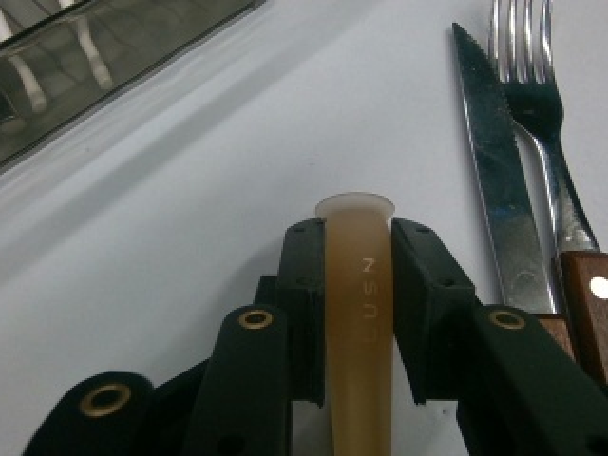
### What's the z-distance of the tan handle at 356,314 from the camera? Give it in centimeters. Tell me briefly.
Depth: 7.9 cm.

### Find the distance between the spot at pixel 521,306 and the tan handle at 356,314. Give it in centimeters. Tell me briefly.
Around 5.2 cm.

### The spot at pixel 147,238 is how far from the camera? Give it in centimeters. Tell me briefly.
Roughly 11.9 cm from the viewpoint.

